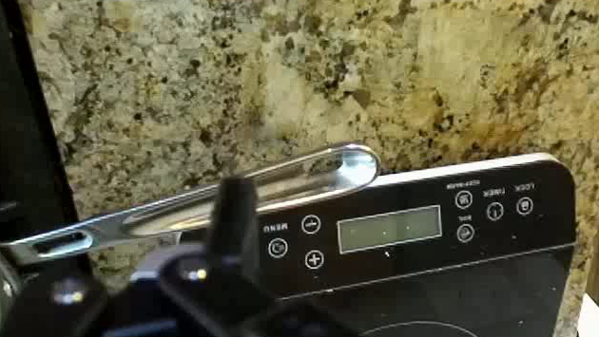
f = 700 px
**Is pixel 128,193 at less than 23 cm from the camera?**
No

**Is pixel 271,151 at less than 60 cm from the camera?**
Yes

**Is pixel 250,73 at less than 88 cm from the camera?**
Yes

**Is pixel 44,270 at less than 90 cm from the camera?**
Yes

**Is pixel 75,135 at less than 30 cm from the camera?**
No

